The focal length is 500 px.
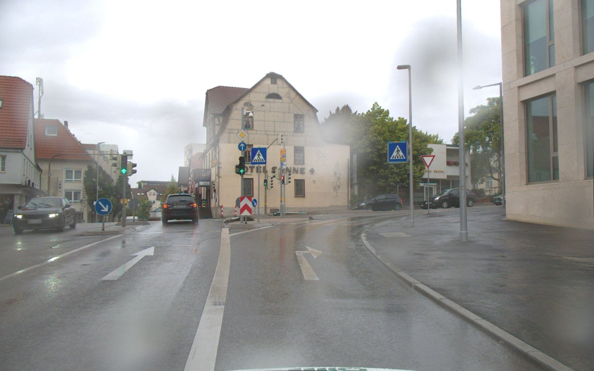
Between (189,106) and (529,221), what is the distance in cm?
1506

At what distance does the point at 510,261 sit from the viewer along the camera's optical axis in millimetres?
10035

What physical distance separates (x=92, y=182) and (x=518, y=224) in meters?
61.1

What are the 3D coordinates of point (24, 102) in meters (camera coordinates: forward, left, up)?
(43.18, 23.95, 6.62)

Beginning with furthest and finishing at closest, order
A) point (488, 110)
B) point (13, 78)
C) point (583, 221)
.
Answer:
point (488, 110)
point (13, 78)
point (583, 221)

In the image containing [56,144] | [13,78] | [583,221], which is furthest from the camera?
[56,144]

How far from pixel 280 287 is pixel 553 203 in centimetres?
1098

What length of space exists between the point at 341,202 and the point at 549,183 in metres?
31.4

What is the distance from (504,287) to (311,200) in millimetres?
40847

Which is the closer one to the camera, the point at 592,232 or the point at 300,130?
the point at 592,232

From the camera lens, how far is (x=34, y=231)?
2027 centimetres

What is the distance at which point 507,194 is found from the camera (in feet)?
66.8

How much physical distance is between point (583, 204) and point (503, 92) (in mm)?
5744

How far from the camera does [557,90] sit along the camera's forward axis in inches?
709

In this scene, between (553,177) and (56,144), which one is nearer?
(553,177)

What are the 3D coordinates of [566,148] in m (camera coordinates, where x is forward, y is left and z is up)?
(17.63, -9.32, 1.13)

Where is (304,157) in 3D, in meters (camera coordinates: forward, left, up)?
(48.49, -0.26, 2.30)

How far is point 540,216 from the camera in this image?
1871cm

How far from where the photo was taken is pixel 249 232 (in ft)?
58.6

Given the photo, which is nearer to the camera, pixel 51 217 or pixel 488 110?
pixel 51 217

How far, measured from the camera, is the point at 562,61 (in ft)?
58.6

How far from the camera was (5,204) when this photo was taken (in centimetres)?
3957

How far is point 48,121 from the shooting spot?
222 feet
